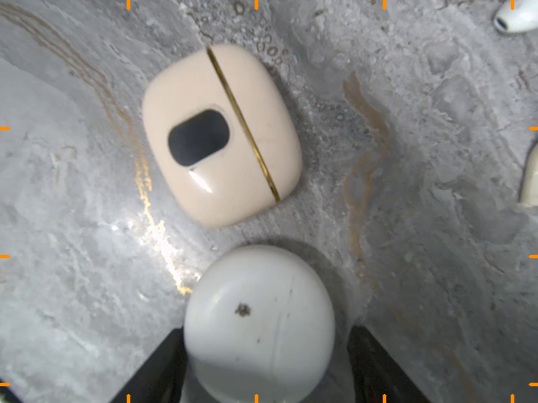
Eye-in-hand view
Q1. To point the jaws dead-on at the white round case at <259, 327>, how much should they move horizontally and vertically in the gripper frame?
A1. 0.2cm to the left, 2.0cm up.

